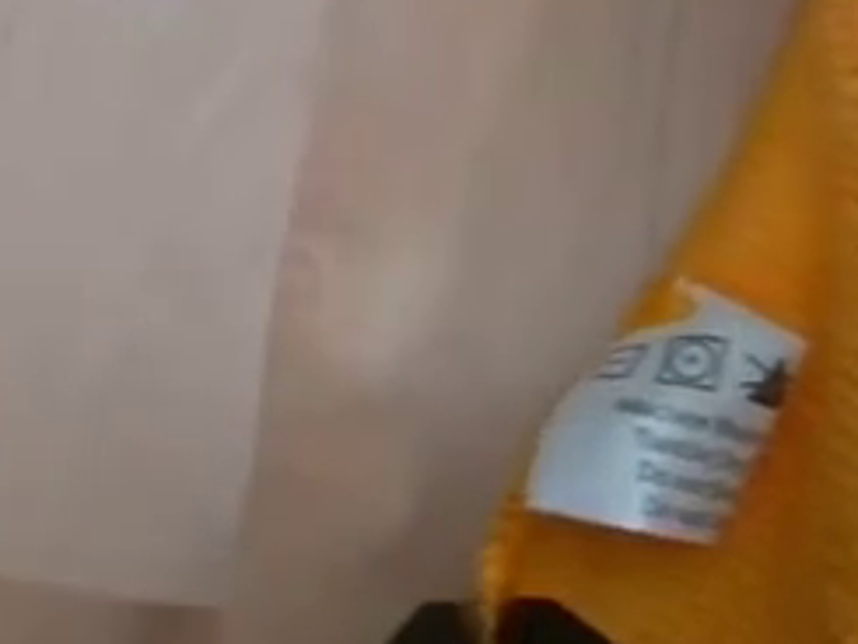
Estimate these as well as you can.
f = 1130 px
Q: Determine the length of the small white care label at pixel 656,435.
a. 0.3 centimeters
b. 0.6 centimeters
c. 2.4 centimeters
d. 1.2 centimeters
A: c
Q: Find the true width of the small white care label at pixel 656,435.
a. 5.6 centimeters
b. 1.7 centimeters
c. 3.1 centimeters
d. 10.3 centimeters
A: b
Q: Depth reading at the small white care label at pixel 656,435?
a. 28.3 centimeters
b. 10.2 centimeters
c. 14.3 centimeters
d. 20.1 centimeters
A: b
